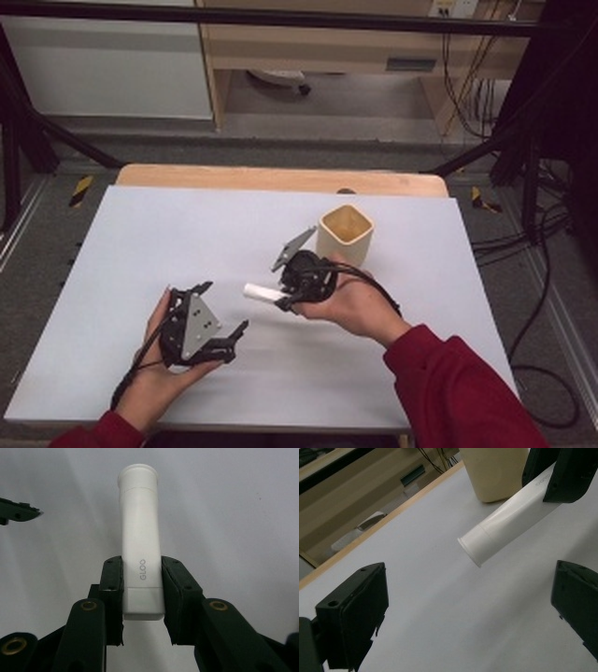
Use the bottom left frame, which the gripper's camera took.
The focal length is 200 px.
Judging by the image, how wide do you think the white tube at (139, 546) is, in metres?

0.016 m

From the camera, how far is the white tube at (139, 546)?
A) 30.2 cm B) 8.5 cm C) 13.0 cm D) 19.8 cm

B)

